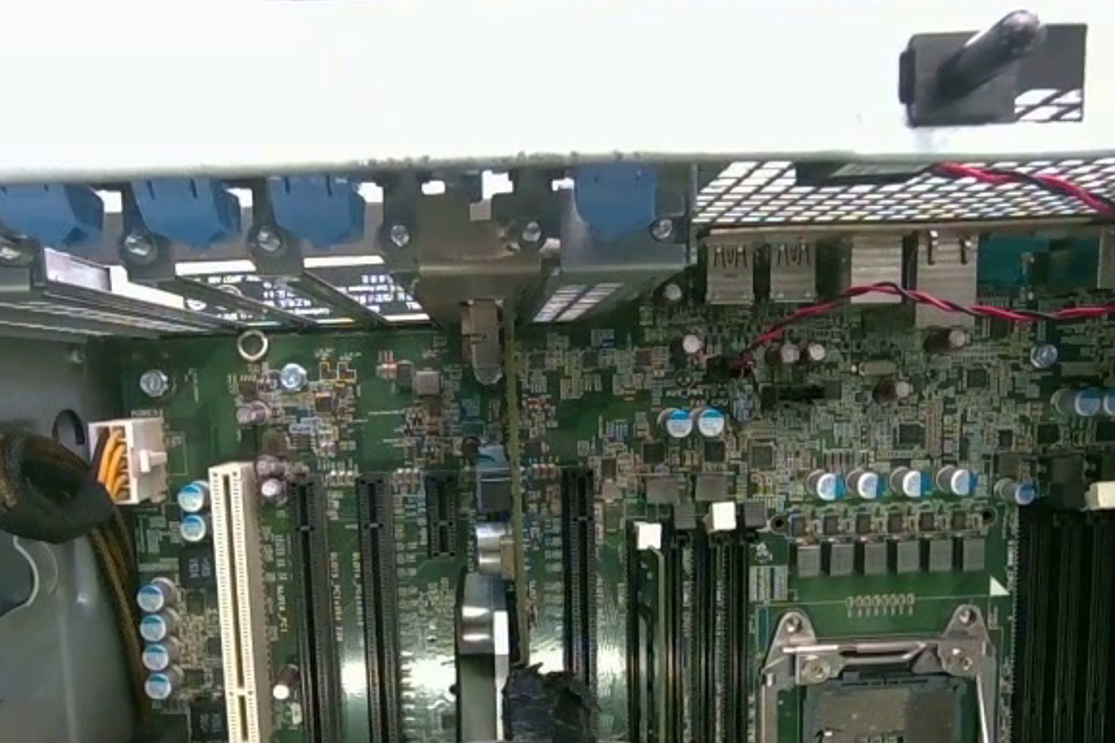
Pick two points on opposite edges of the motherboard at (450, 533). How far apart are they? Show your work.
True span ≈ 27.4 cm
Endpoints: (135, 522), (1018, 554)
Apparent span = √((1018 - 135)² + (554 - 522)²) = 884 px
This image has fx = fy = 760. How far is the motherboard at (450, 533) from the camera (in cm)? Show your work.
Depth = focal length · true span / apparent span = 760 · 27.4 / 884 = 23.6 cm
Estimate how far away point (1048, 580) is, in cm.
23.7
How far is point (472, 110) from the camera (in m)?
0.076
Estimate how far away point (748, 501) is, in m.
0.220
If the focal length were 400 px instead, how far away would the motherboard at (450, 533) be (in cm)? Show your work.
Depth = focal length · true span / apparent span = 400 · 27.4 / 884 = 12.4 cm
